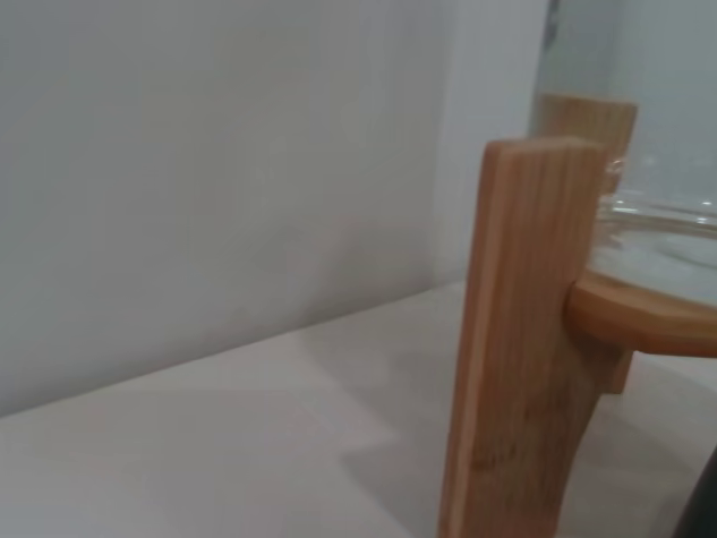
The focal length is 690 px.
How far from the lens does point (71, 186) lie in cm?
29.6

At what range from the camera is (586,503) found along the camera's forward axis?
272 millimetres

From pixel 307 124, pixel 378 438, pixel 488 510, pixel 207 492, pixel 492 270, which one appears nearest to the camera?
pixel 492 270

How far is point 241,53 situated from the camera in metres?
0.324

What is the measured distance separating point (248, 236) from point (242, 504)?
0.148 metres

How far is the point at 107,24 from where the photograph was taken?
282 mm

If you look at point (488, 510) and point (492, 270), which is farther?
point (488, 510)

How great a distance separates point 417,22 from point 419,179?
93 millimetres

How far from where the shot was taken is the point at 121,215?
1.032 feet

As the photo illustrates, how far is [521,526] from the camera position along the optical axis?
0.236 metres

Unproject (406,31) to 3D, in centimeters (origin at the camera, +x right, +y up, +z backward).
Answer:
(2.6, 13.1, -38.2)

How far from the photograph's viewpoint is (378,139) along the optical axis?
396 millimetres

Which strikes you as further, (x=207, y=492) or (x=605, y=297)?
(x=207, y=492)

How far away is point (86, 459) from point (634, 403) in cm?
25.3

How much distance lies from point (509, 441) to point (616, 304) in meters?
0.056

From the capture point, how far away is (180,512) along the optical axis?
0.829ft

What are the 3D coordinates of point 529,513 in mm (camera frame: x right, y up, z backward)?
(58, -83, -236)

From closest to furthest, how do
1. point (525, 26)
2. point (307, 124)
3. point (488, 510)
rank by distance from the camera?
point (488, 510) → point (307, 124) → point (525, 26)

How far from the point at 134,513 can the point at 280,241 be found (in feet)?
0.549

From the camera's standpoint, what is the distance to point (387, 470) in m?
0.281

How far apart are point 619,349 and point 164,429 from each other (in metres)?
0.188

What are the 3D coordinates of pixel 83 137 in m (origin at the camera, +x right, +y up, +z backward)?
(-0.116, 0.055, -0.292)

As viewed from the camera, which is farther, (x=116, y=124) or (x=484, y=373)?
(x=116, y=124)
